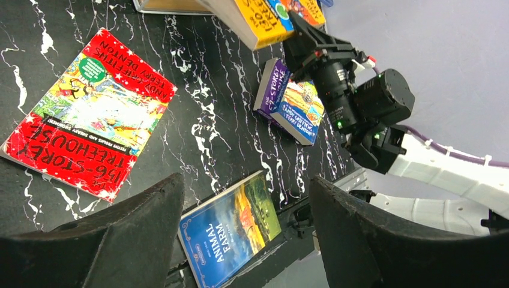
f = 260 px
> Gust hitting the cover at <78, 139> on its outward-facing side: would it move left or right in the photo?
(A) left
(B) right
B
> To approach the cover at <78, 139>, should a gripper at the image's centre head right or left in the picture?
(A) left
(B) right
A
